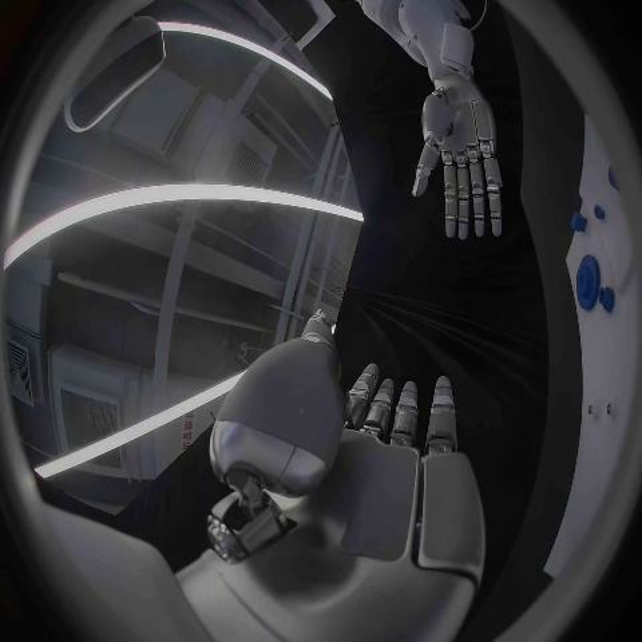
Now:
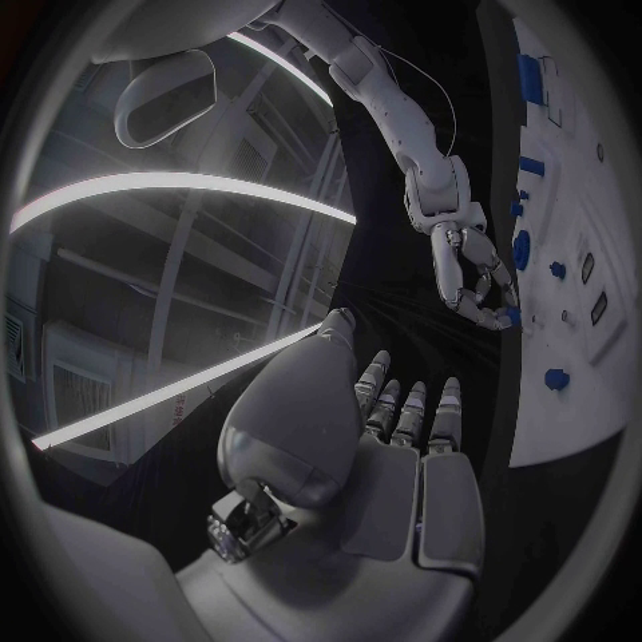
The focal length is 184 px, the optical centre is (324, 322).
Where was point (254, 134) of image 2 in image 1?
[251, 136]
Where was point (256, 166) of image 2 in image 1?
[255, 169]
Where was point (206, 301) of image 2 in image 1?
[211, 313]
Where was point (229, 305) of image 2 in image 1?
[234, 315]
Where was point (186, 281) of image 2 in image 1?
[189, 294]
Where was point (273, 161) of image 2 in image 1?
[273, 162]
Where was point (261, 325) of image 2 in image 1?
[269, 333]
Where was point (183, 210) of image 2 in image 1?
[181, 222]
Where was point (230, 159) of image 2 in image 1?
[228, 165]
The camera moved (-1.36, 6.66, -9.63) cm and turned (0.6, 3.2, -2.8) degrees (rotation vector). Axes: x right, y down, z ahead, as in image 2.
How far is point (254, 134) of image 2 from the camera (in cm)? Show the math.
In image 1: (251, 136)
Lens distortion: too large to triangulate
Depth by eye ≈ 189.2 cm
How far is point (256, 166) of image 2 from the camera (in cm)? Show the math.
In image 1: (255, 169)
Lens distortion: too large to triangulate
Depth by eye ≈ 201.6 cm
